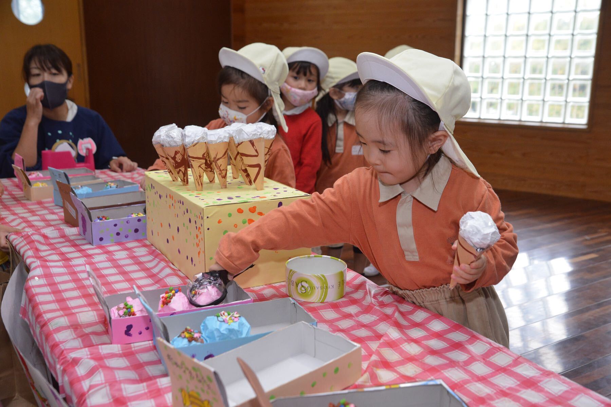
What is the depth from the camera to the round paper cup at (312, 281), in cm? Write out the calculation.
Edge pixels: (286, 278), (346, 278)
Physical size across the line of sight ≈ 14.0 cm
Size in the image = 346 - 286 = 60 px
Focal length ≈ 510 px
Distance from the camera = focal length × physical size / size in the image = 510 × 14.0 / 60 = 119.0 cm
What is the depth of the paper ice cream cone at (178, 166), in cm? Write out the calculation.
Edge pixels: (166, 146), (186, 185)
Physical size across the line of sight ≈ 11.9 cm
Size in the image = √((186 - 166)² + (185 - 146)²) = 44 px
Distance from the camera = focal length × physical size / size in the image = 510 × 11.9 / 44 = 137.9 cm
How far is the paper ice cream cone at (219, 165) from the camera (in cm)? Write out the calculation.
Edge pixels: (222, 141), (222, 188)
Physical size across the line of sight ≈ 12.5 cm
Size in the image = 188 - 141 = 47 px
Distance from the camera = focal length × physical size / size in the image = 510 × 12.5 / 47 = 135.6 cm
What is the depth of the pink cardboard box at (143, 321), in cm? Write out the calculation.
Edge pixels: (90, 283), (252, 300)
Physical size across the line of sight ≈ 31.3 cm
Size in the image = √((252 - 90)² + (300 - 283)²) = 163 px
Distance from the camera = focal length × physical size / size in the image = 510 × 31.3 / 163 = 97.9 cm
